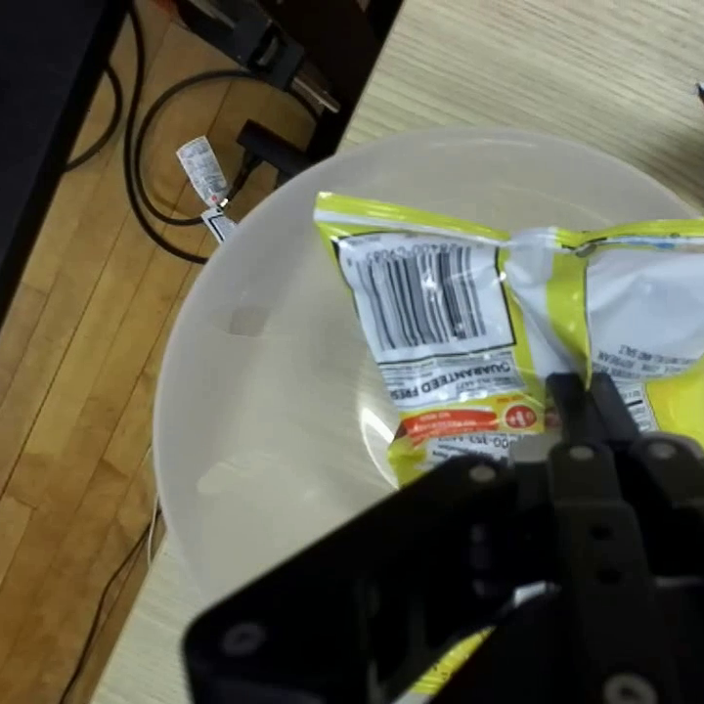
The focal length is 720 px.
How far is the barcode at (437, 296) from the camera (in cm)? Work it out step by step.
True size ≈ 2.6 cm
Edge pixels: (370, 307), (477, 290)
Size in the image = √((477 − 370)² + (307 − 290)²) = 108 px
Distance from the camera = focal length × true size / size in the image = 720 × 2.6 / 108 = 17.3 cm
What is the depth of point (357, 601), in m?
0.094
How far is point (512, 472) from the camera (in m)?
0.128
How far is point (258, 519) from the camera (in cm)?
26.6
